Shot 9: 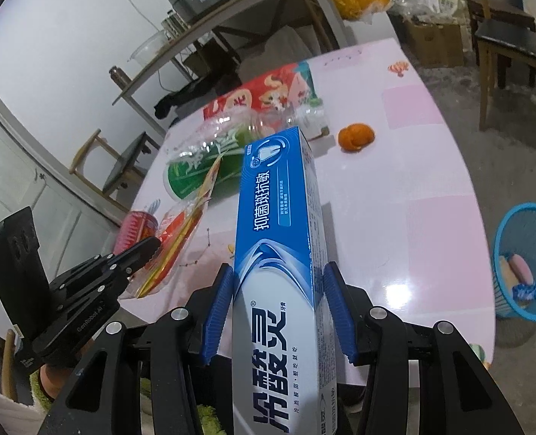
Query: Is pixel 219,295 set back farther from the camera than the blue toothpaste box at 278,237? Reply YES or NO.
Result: NO.
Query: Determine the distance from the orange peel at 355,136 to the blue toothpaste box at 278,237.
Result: I get 16.4 cm.
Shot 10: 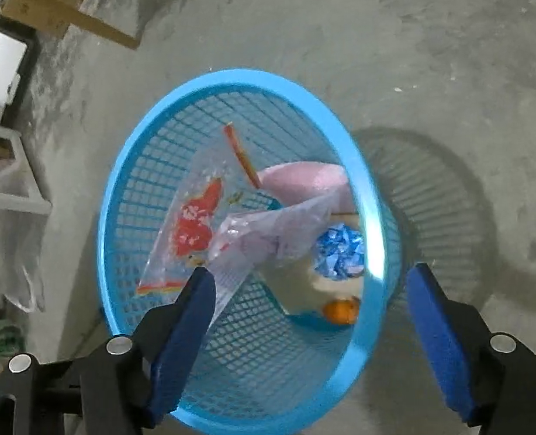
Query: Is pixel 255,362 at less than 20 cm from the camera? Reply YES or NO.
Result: NO.
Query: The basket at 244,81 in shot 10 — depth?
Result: Roughly 20.7 cm.
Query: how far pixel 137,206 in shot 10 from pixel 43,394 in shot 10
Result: About 27.0 cm, straight-line.
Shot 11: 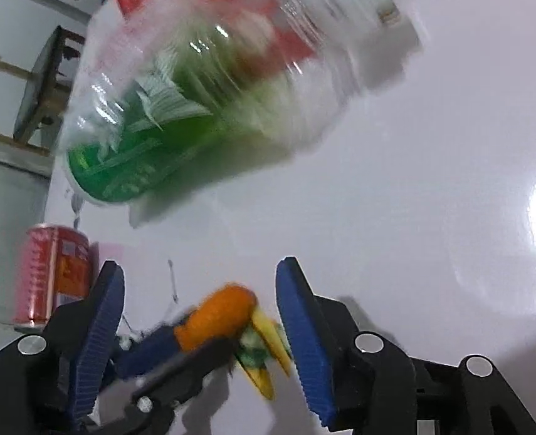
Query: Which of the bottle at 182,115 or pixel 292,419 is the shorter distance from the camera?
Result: Pixel 292,419 sits closer.
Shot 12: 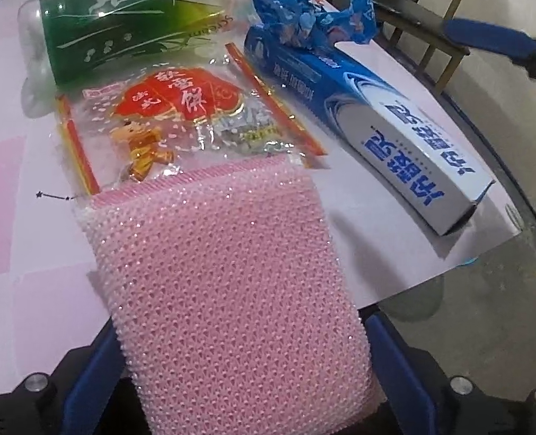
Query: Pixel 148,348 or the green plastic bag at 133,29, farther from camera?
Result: I'd go with the green plastic bag at 133,29.
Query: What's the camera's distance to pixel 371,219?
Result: I'd say 17.1 cm.
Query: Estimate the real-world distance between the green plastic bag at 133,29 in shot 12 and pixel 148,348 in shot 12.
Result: Somewhere around 19.2 cm.
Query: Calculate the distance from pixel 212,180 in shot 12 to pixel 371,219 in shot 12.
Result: Roughly 10.1 cm in a straight line.
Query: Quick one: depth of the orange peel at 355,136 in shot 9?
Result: 22.3 cm or so.
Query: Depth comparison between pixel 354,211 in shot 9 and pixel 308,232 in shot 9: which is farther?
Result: Pixel 354,211 in shot 9, it's more distant.
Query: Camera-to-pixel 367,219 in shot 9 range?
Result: 18.3 cm from the camera.
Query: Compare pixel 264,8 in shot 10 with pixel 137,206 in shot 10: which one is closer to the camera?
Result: Pixel 137,206 in shot 10 is the nearer one.
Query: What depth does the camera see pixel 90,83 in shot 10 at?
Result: About 76.5 cm from the camera.
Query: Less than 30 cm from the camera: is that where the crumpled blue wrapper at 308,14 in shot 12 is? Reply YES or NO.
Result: YES.
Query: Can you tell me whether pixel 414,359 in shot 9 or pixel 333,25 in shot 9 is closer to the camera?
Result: Pixel 414,359 in shot 9 is closer to the camera.
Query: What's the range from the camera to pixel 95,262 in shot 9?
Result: Pixel 95,262 in shot 9 sits about 16.9 cm away.
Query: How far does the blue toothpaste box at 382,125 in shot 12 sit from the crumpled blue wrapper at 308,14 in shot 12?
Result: Around 9.0 cm.
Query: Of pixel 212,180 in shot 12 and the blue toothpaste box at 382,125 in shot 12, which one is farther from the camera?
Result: The blue toothpaste box at 382,125 in shot 12 is more distant.
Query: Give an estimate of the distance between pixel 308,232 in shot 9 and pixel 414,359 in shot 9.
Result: Around 7.7 cm.
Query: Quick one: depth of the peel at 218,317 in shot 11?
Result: I'd say 16.8 cm.
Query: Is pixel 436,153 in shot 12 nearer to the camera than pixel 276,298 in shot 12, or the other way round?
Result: Pixel 276,298 in shot 12, by the look of it.
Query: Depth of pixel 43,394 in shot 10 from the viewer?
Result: About 6.0 cm from the camera.
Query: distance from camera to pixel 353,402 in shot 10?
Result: Maybe 36.2 cm.
